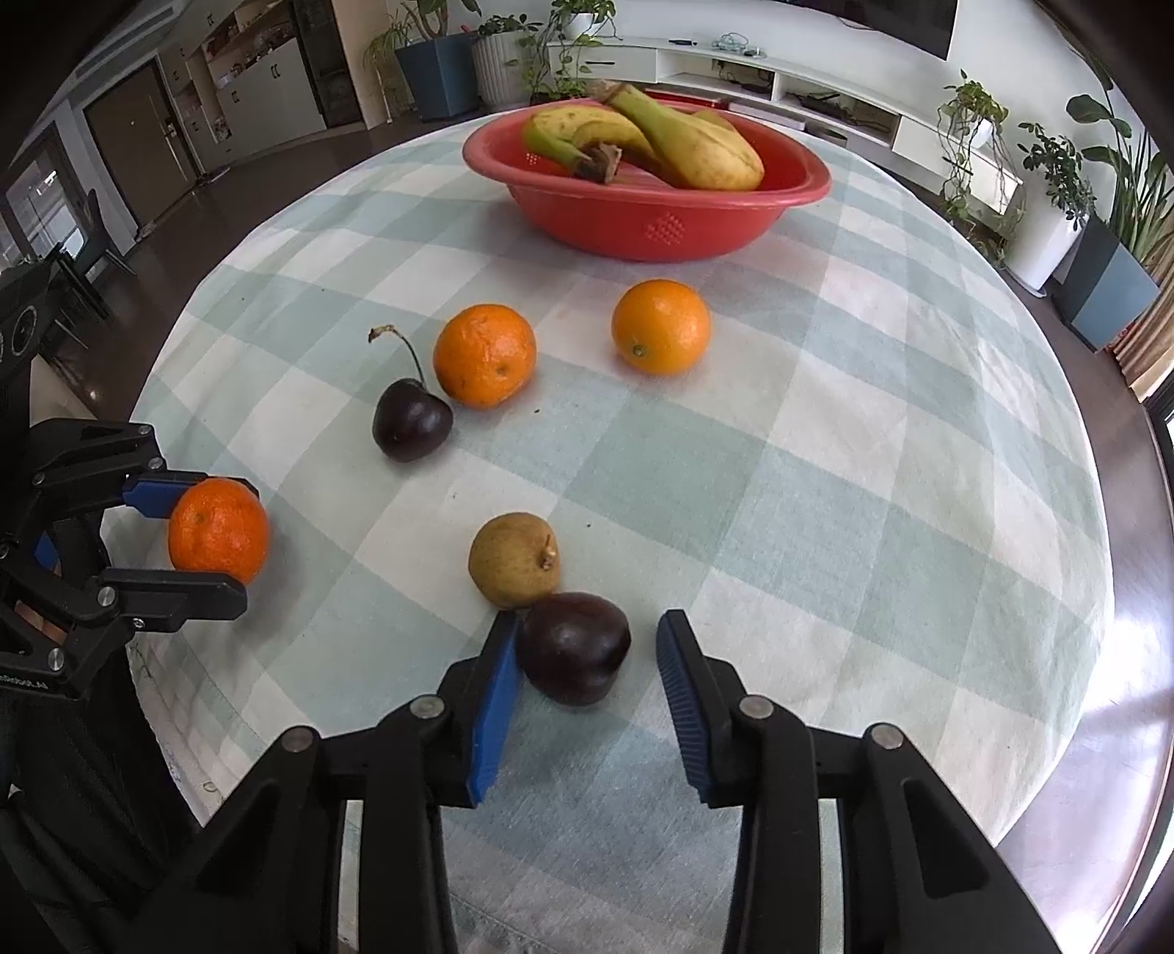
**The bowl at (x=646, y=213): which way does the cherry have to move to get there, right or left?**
right

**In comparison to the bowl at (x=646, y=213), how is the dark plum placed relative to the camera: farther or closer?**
closer

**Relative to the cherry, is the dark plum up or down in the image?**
down

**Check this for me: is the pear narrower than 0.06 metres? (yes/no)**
yes

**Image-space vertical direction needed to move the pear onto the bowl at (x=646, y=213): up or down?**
up

